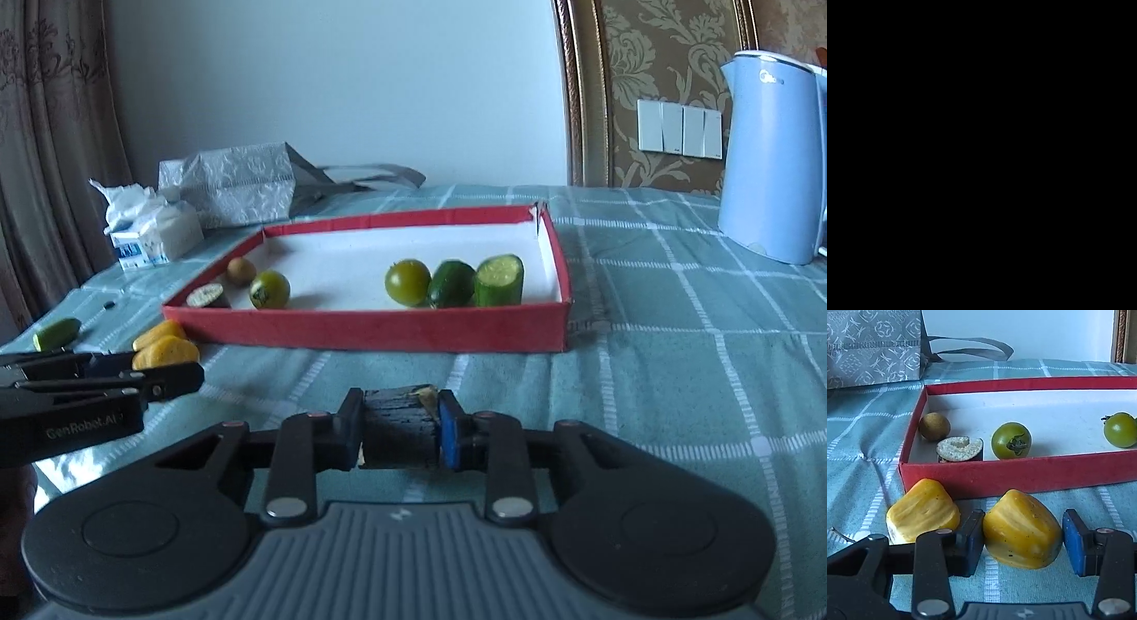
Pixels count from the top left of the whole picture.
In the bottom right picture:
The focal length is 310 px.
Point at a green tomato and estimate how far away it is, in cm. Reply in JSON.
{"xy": [1011, 441], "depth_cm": 24.9}
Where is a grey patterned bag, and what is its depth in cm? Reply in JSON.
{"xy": [862, 349], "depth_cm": 43.6}
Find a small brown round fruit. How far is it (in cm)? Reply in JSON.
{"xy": [934, 426], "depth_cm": 28.9}
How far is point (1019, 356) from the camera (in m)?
0.768
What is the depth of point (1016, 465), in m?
0.216
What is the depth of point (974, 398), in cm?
37.8
